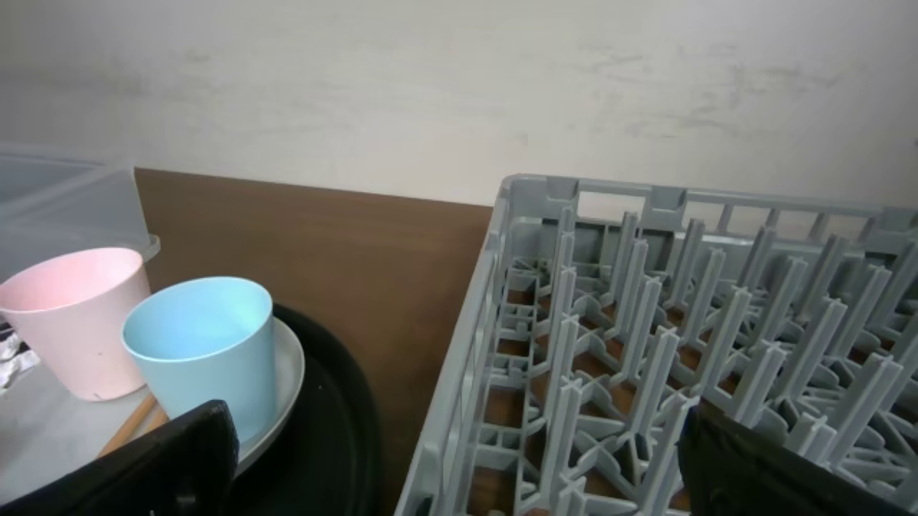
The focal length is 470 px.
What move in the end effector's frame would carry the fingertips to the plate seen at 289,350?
In the gripper's own frame, the offset from the fingertips to the plate seen at 289,350 is 12.2 centimetres left, 13.1 centimetres down and 20.6 centimetres forward.

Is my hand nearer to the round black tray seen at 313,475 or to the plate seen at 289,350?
Should be the round black tray.

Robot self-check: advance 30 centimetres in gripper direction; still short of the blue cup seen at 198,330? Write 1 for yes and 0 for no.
0

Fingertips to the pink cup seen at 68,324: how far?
28.3 centimetres.

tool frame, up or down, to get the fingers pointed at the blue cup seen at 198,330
For pointing at the blue cup seen at 198,330, the required vertical shift in the tool frame is down.

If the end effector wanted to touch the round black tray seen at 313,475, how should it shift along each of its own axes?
You'd move 8.3 centimetres left, 15.6 centimetres down and 12.0 centimetres forward.

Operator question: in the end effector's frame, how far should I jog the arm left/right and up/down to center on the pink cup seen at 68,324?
The alignment correction needed for the pink cup seen at 68,324 in the gripper's own frame is 22.5 centimetres left and 7.5 centimetres down.

